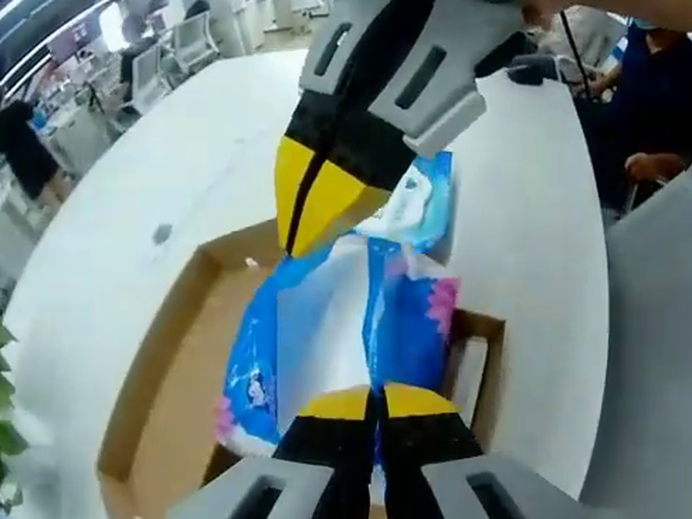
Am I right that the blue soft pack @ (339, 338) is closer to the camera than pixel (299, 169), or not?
No.
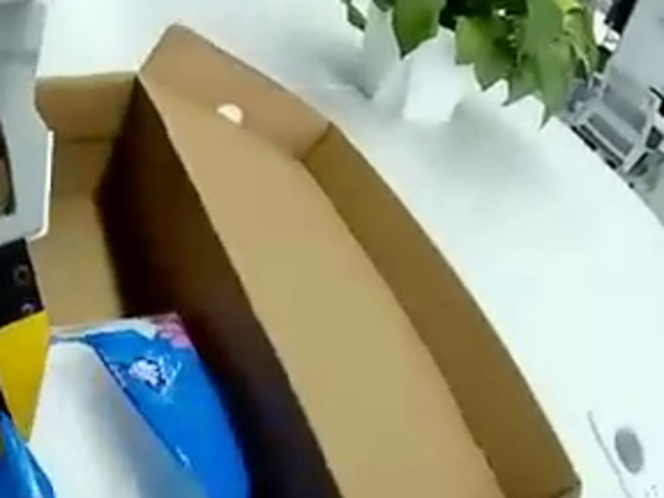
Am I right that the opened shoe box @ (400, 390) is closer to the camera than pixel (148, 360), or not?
No.
